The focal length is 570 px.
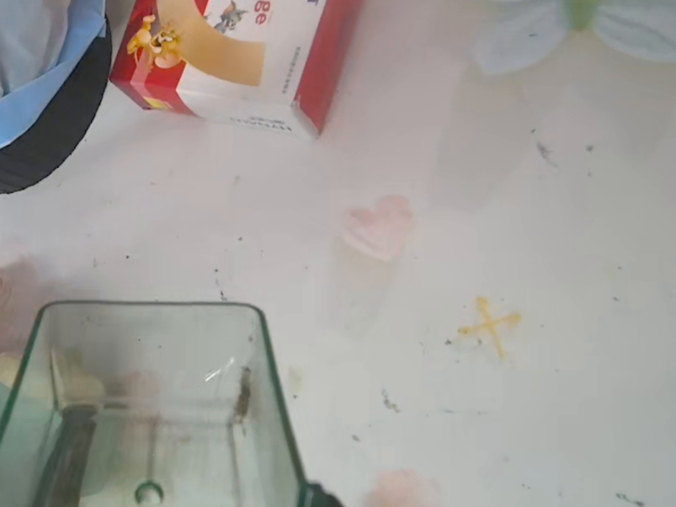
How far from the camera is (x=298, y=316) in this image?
325mm

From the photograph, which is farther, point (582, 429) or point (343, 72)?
point (343, 72)

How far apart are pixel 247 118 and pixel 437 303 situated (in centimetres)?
13.4

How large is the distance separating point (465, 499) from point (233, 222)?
6.65 inches

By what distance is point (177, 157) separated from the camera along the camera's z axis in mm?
361

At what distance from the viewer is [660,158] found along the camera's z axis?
303mm

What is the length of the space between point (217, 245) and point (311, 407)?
0.329ft

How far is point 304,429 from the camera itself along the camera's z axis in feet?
1.03

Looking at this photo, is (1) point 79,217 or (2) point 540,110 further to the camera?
(1) point 79,217

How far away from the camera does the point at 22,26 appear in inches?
10.67

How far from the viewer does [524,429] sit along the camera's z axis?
0.29 meters

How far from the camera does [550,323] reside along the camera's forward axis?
0.984 ft

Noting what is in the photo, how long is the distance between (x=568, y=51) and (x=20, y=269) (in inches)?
14.05

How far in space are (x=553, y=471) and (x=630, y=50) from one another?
0.588 ft

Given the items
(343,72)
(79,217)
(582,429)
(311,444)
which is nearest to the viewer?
(582,429)

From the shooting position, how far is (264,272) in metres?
0.33

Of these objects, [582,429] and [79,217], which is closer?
[582,429]

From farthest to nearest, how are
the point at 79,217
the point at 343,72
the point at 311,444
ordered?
the point at 79,217 → the point at 343,72 → the point at 311,444

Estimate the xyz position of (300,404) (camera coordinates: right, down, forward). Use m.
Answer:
(-0.022, 0.074, 0.316)

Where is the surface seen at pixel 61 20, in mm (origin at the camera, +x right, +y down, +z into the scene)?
(-159, -129, 296)

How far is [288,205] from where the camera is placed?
337 mm

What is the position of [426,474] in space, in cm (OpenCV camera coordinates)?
(3.4, 9.3, 29.9)

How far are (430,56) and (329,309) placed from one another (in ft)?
0.46
